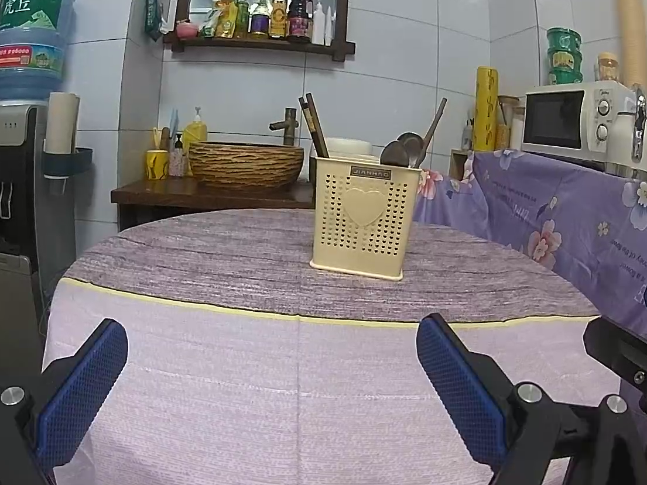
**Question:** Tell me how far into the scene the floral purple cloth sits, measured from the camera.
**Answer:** Close to 26.9 inches.

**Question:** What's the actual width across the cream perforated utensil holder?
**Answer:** Something like 5.1 inches.

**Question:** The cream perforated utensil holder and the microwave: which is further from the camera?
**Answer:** It would be the microwave.

